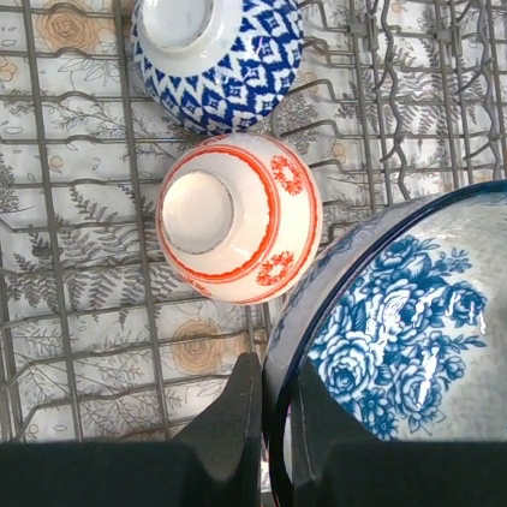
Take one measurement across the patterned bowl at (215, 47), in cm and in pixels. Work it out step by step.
Real size: about 9.8 cm
Opposite edges: (138, 67), (297, 67)
Apparent size = 297 - 138 = 159 px
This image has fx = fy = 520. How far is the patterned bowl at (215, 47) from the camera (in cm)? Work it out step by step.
Depth = focal length * real size / apparent size = 520 * 9.8 / 159 = 32.1 cm
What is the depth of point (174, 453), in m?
0.036
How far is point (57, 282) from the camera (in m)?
0.340
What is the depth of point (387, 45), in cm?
43.5
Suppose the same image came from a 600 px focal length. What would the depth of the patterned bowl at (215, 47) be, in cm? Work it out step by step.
Depth = focal length * real size / apparent size = 600 * 9.8 / 159 = 37.0 cm
